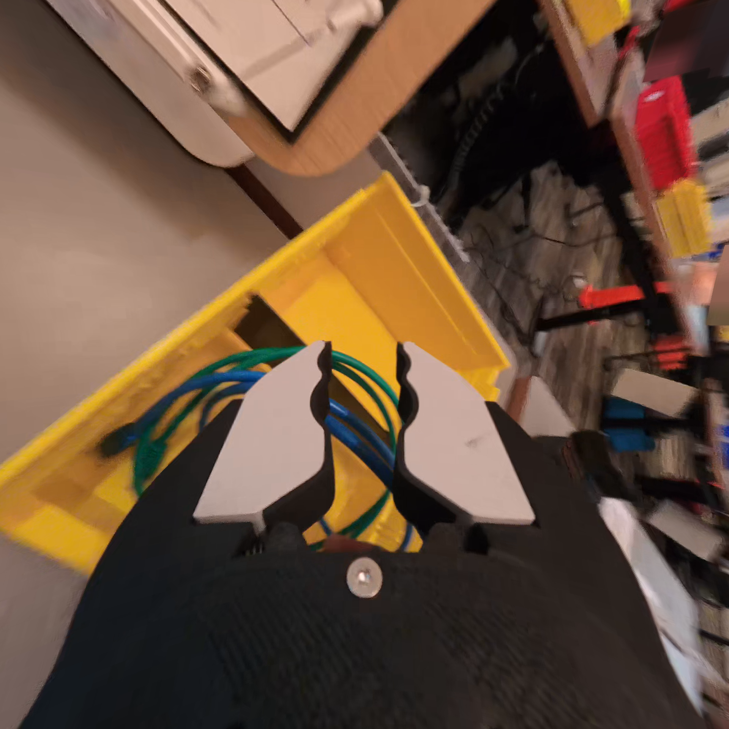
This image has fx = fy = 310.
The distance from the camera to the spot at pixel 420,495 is 2.7 inches.
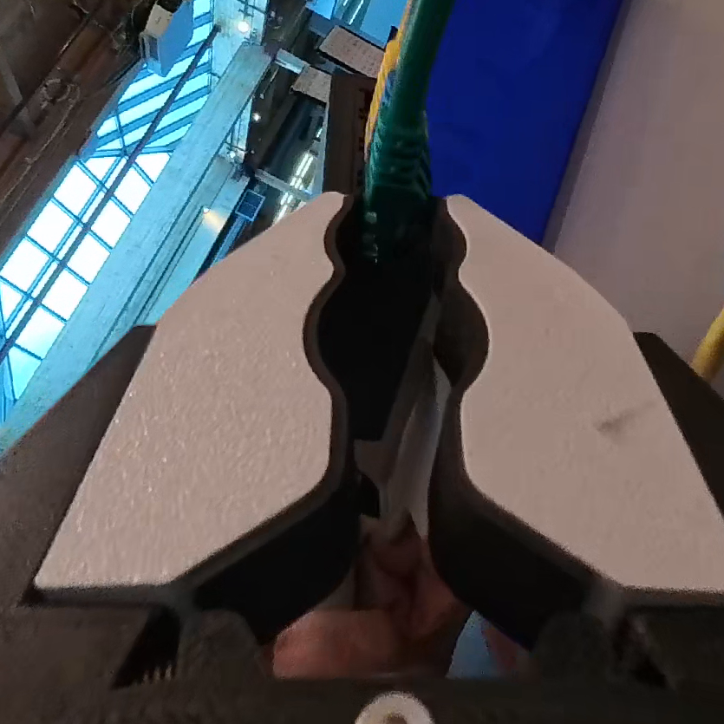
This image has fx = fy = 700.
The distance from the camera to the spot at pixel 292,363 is 3.5 inches.
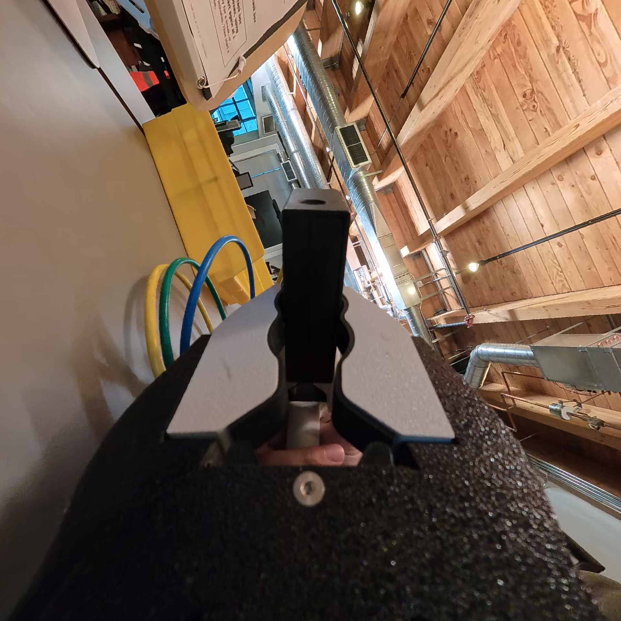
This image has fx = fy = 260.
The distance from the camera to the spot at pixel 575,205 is 87.2 inches.
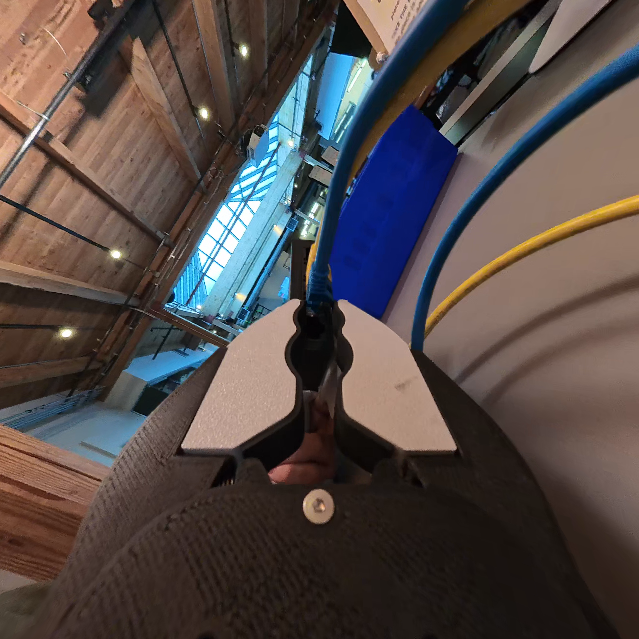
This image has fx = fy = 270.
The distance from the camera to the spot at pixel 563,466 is 3.6 inches.
